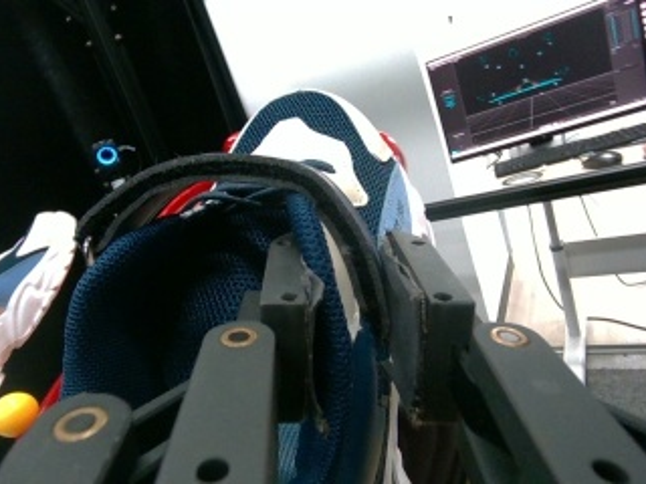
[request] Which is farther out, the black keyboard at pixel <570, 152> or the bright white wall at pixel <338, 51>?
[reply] The bright white wall is farther.
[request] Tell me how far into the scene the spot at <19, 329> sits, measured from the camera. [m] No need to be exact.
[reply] Close to 0.34 m.
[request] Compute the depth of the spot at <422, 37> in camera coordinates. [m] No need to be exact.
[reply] Depth: 1.47 m.
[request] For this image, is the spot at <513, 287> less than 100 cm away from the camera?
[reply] no
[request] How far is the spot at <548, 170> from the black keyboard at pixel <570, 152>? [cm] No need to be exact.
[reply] Straight line: 17 cm.
